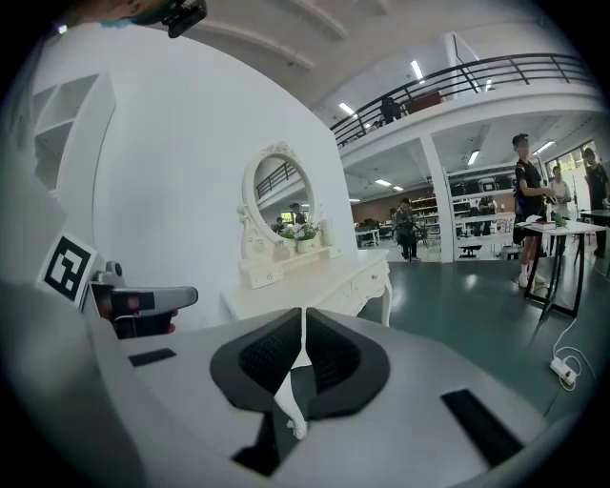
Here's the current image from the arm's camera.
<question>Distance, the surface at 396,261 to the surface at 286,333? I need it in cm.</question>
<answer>~365.1 centimeters</answer>
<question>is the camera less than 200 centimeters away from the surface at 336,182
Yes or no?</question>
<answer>Yes</answer>
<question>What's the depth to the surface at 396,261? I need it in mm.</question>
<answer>~3041 millimeters</answer>
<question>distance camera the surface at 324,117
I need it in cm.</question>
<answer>~367.6 centimeters</answer>
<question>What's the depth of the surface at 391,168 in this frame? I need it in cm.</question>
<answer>~343.7 centimeters</answer>
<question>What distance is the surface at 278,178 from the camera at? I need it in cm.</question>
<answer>~89.5 centimeters</answer>
